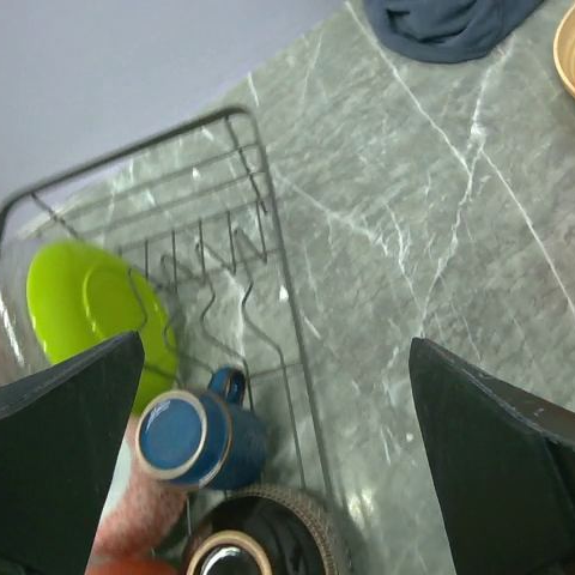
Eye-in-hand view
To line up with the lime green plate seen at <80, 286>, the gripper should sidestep left.
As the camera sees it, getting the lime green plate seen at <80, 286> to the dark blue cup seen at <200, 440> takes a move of 0.096 m right, 0.090 m down and 0.057 m back.
